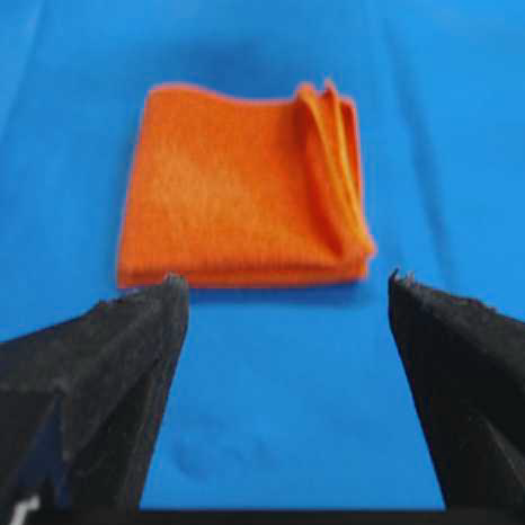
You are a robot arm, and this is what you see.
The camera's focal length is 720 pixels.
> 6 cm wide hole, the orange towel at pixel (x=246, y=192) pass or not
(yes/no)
No
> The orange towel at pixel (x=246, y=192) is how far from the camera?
Around 0.431 m.
